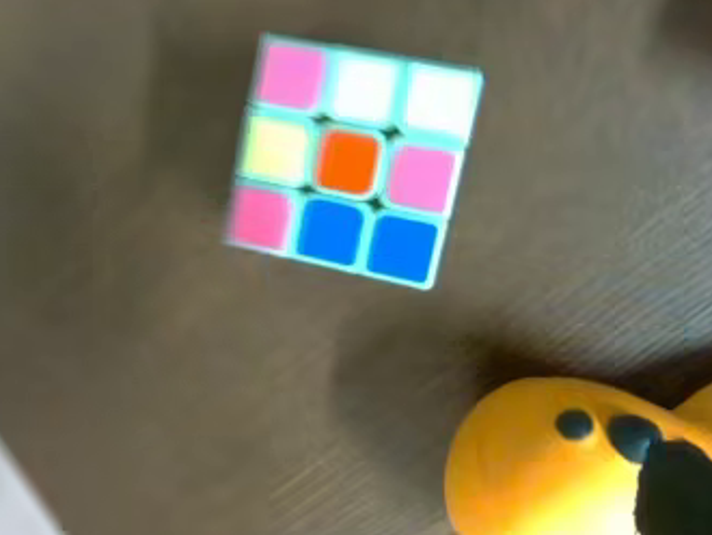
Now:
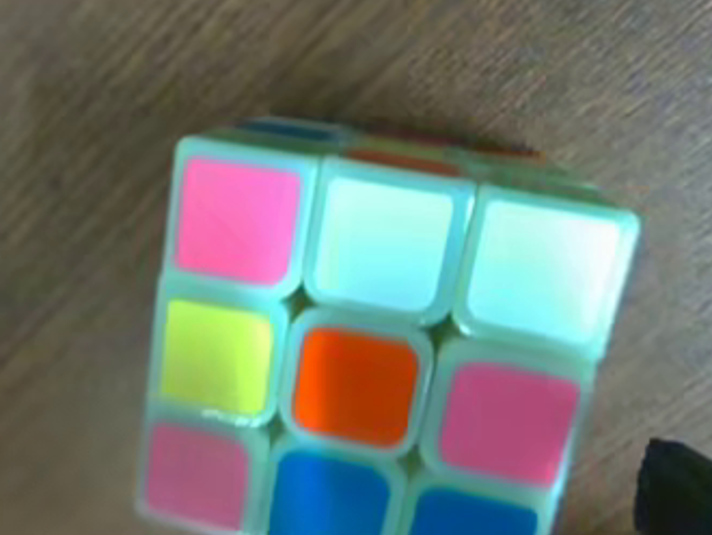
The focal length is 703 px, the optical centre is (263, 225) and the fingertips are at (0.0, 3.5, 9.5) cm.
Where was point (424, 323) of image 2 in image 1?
[383, 128]
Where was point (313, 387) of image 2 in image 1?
[326, 164]
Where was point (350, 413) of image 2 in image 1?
[344, 177]
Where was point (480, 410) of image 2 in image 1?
[409, 172]
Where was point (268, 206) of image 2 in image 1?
[308, 69]
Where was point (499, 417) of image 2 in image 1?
[418, 175]
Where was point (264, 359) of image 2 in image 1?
[302, 150]
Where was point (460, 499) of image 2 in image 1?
[398, 221]
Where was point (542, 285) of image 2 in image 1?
[439, 107]
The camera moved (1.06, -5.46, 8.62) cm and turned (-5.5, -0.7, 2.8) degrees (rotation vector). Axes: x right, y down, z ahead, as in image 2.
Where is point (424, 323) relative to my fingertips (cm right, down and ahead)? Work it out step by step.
Match in image 1: (383, 128)
Lens distortion: small
With the camera's turn undone = (383, 128) rotated by (5.5, 0.7, -2.8) degrees = (388, 52)
Disparity in y = 52 − 323 = -271 px
Pixels from centre = 52 − 225 = -173 px
Depth = (focal length × move down − pixels from centre × move ahead) / disparity = (703 × (-5.46) − (-173) × 8.62) / (-271) = (-3838.38 − (-1491.26)) / (-271) = -2347.12 / (-271) = 8.7 cm
Right of the camera = (x − centre x) × depth / focal length = (424 − 263) × 8.7 / 703 = 2.0 cm
Down from the camera = (y − centre y) × depth / focal length = (323 − 225) × 8.7 / 703 = 1.2 cm
From the fingertips = (right, down, depth) − fingertips = (2.0, 1.2, 8.7) − (0.0, 3.5, 9.5) = (2.0, -2.3, -0.8) cm
Is that point where the fingertips would close? no
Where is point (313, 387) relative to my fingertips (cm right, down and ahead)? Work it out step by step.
Match in image 1: (326, 164)
Lens distortion: small
With the camera's turn undone = (326, 164) rotated by (5.5, 0.7, -2.8) degrees = (331, 92)
Disparity in y = 92 − 387 = -295 px
Pixels from centre = 92 − 225 = -133 px
Depth = (focal length × move down − pixels from centre × move ahead) / disparity = (703 × (-5.46) − (-133) × 8.62) / (-295) = (-3838.38 − (-1146.46)) / (-295) = -2691.92 / (-295) = 9.1 cm
Right of the camera = (x − centre x) × depth / focal length = (313 − 263) × 9.1 / 703 = 0.6 cm
Down from the camera = (y − centre y) × depth / focal length = (387 − 225) × 9.1 / 703 = 2.1 cm
From the fingertips = (right, down, depth) − fingertips = (0.6, 2.1, 9.1) − (0.0, 3.5, 9.5) = (0.6, -1.4, -0.4) cm
Is that point where the fingertips would close? maybe
